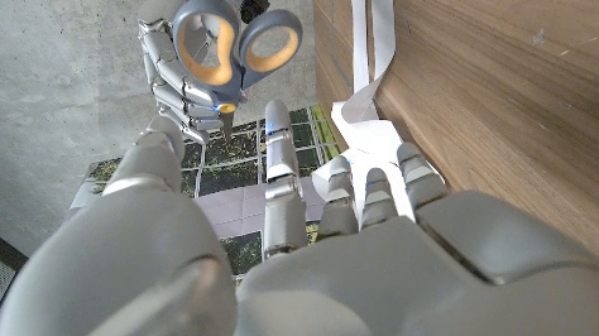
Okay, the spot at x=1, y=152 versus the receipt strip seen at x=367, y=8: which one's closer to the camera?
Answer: the receipt strip seen at x=367, y=8
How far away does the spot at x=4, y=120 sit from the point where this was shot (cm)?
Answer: about 92 centimeters
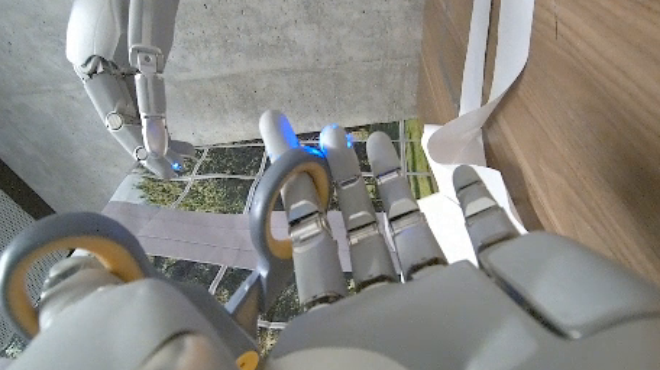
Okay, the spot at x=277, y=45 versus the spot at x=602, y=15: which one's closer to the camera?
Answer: the spot at x=602, y=15
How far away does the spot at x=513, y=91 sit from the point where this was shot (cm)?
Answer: about 35 centimeters
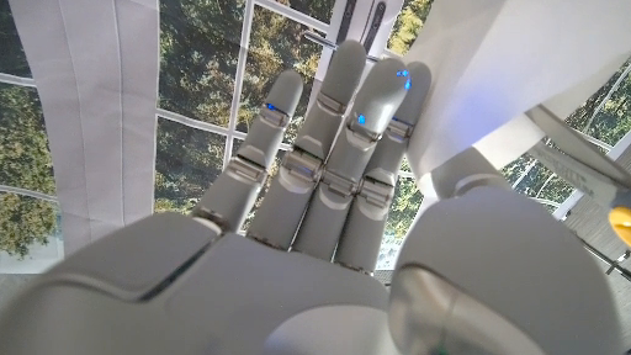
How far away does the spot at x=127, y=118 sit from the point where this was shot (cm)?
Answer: about 49 centimeters
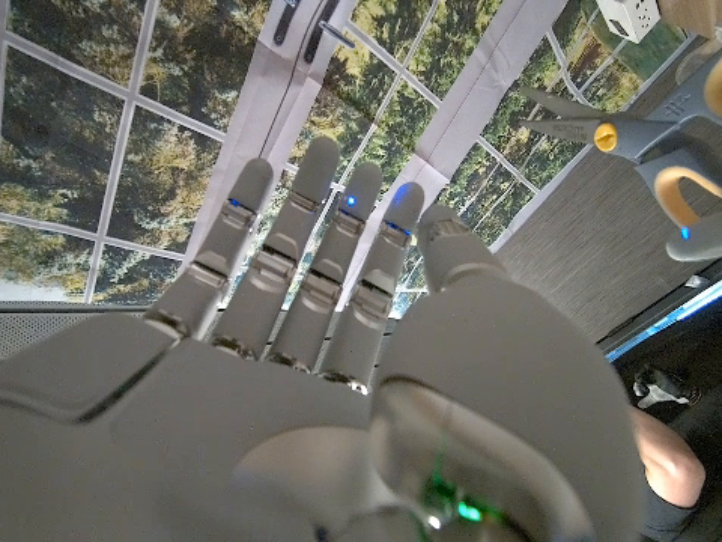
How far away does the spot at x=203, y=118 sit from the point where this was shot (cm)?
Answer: about 45 centimeters
